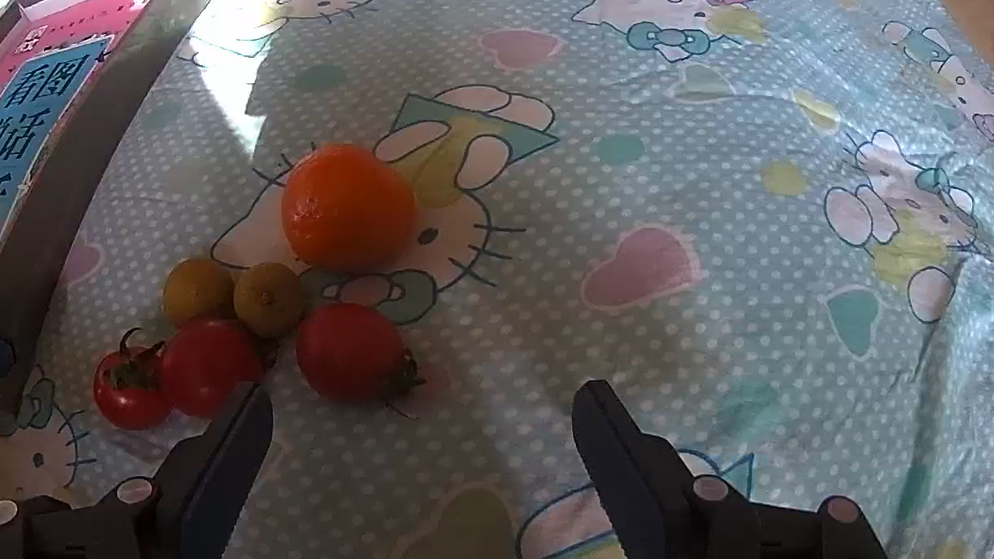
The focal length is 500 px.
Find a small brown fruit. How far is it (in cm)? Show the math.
Location: (269, 290)
Opposite edges: (244, 324), (295, 273)
Span in pixels = √((295 - 244)² + (324 - 273)²) = 72 px
Physical span ≈ 2.2 cm
Depth = focal length · physical span / span in pixels = 500 · 2.2 / 72 = 15.3 cm
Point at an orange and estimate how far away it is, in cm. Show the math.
Location: (346, 205)
Opposite edges: (281, 208), (415, 208)
Span in pixels = 415 - 281 = 134 px
Physical span ≈ 4.2 cm
Depth = focal length · physical span / span in pixels = 500 · 4.2 / 134 = 15.7 cm
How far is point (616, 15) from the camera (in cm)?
20.9
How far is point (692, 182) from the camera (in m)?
0.155
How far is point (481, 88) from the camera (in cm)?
19.3
